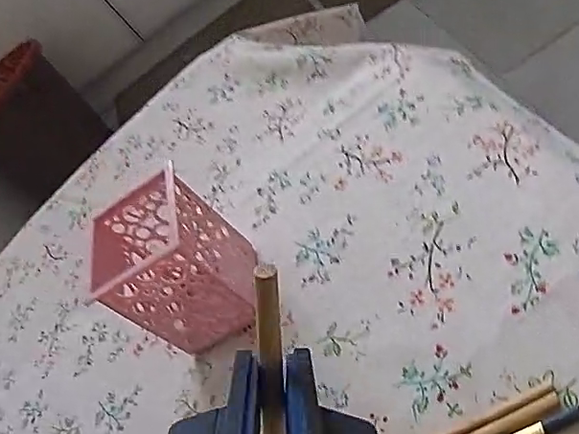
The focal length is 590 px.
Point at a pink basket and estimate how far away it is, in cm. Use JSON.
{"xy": [173, 264], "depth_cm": 34.0}
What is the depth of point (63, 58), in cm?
125.5
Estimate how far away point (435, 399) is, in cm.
29.9
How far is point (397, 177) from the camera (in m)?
0.402
